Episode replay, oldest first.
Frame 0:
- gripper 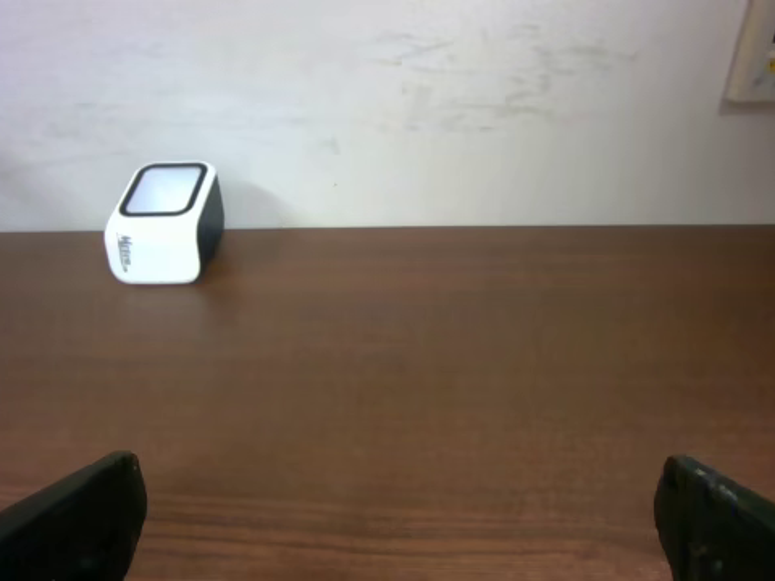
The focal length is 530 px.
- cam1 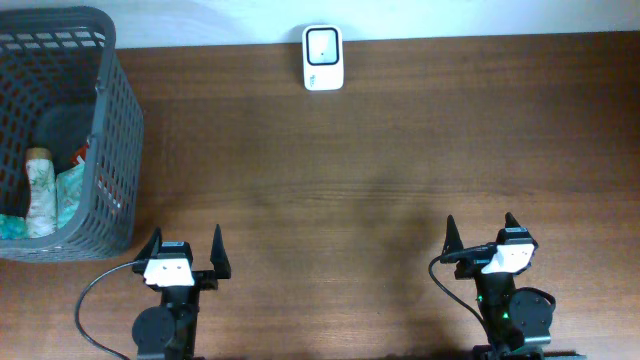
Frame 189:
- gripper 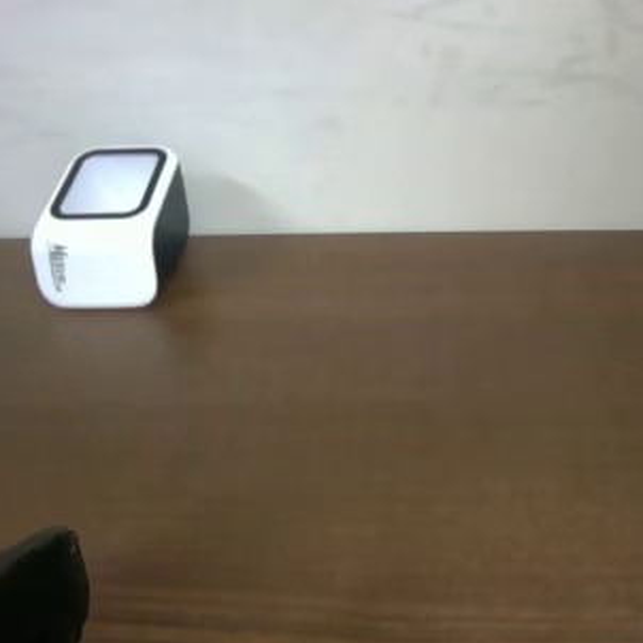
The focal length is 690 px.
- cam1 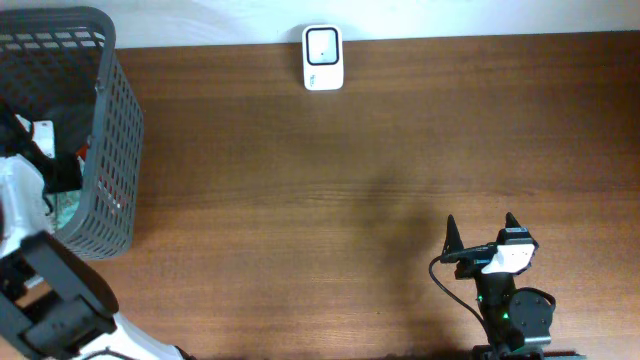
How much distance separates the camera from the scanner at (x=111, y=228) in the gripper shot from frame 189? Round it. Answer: about 20 inches
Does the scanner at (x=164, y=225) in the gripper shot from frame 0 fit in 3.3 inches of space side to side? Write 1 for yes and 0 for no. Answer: 0
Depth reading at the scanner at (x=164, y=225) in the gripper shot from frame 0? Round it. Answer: about 20 inches
